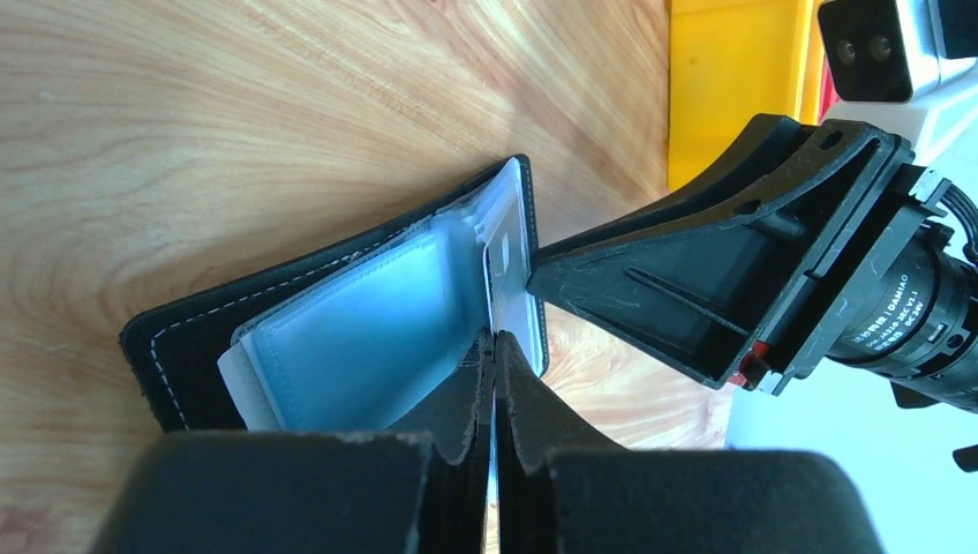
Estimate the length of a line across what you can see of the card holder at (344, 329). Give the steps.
True size ~ 12.2 cm
Opposite edges: (159, 420), (528, 265)
Apparent size = sqrt((528 - 159)**2 + (420 - 265)**2) = 400 px
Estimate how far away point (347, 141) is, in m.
0.138
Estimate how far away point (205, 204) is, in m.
0.111
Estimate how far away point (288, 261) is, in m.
0.125
